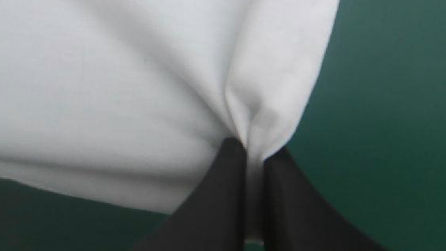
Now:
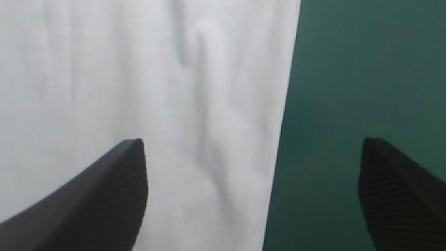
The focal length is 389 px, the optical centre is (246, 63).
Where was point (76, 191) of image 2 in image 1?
on the gripper
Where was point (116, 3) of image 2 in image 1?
out of view
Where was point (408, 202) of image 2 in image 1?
on the gripper
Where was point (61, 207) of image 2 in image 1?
on the gripper
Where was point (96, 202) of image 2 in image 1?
on the gripper
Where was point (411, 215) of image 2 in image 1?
on the gripper
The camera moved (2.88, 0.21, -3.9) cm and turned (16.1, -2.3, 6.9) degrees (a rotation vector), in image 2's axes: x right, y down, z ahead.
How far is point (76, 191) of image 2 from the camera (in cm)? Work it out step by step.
Same point in image 1: it moves with the camera, so can't triangulate
Depth by eye ≈ 8.8 cm
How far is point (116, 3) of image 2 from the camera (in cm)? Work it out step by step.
Same point in image 1: out of view, so can't triangulate
Depth by eye ≈ 24.4 cm
